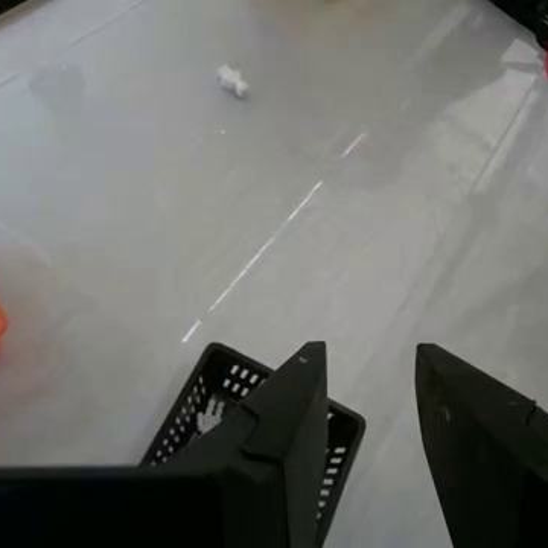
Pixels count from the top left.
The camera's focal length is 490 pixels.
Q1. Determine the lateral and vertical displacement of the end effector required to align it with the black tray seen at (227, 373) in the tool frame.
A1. 77 mm to the left, then 114 mm down

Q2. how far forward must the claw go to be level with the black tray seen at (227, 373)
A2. ~187 mm

